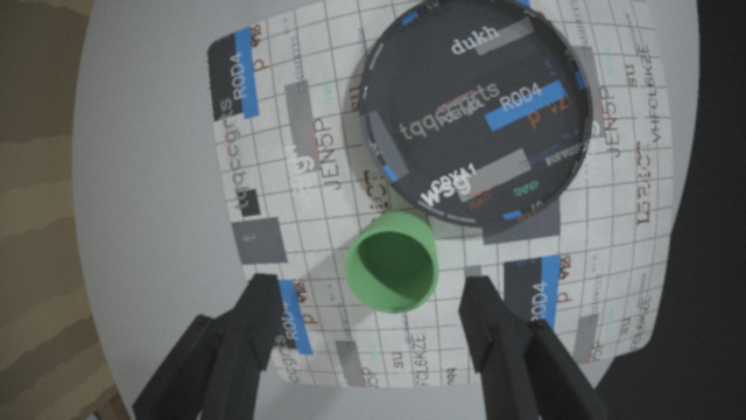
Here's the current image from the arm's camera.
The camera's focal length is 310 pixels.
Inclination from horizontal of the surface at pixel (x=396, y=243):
0 degrees
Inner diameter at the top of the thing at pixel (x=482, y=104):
14 cm
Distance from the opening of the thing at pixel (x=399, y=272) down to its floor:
4 cm
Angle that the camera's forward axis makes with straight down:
16 degrees
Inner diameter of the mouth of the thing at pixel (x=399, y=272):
5 cm
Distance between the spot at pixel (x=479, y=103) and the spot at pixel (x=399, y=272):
12 cm
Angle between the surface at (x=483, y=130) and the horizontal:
0 degrees
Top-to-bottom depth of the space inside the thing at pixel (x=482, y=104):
1 cm
